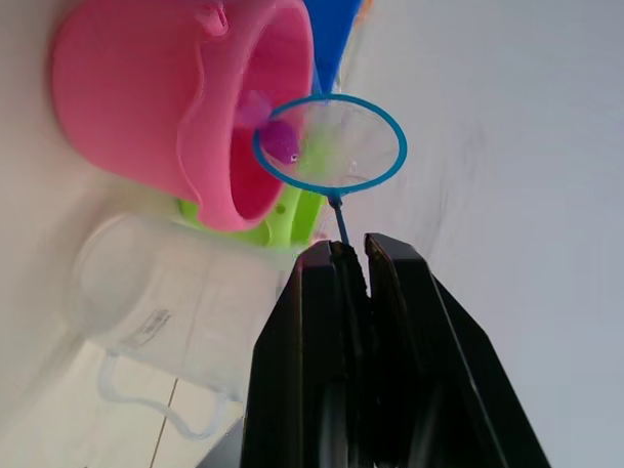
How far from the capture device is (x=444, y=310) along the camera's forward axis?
66 millimetres

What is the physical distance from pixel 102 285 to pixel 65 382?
0.204ft

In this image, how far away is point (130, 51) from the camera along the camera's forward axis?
149mm

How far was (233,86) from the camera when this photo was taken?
0.145 metres

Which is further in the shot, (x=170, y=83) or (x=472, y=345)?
(x=170, y=83)

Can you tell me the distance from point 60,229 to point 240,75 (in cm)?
12.4

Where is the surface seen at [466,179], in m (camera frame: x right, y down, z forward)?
(0.283, -0.099, 0.729)

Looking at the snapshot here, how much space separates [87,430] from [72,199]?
0.164m

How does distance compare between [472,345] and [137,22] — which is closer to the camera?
[472,345]

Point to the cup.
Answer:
(149, 300)

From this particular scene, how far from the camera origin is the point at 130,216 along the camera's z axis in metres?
0.236

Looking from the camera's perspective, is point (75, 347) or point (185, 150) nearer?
point (185, 150)

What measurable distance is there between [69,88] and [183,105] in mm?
56

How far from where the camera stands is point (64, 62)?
0.522 ft

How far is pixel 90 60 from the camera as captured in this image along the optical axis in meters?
0.155

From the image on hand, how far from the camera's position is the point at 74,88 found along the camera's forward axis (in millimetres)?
160

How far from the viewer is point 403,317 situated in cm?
6.4

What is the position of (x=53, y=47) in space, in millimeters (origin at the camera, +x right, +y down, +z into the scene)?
(-104, -75, 159)
